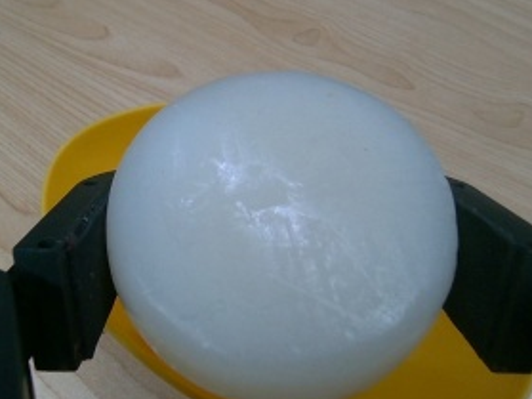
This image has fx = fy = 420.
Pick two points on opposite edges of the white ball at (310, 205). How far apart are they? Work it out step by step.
True span ≈ 6.1 cm
Endpoints: (161, 356), (399, 117)
Apparent span = √((399 − 161)² + (356 − 117)²) = 337 px
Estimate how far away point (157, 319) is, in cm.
6.6
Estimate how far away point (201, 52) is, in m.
0.212
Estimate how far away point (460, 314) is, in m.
0.080
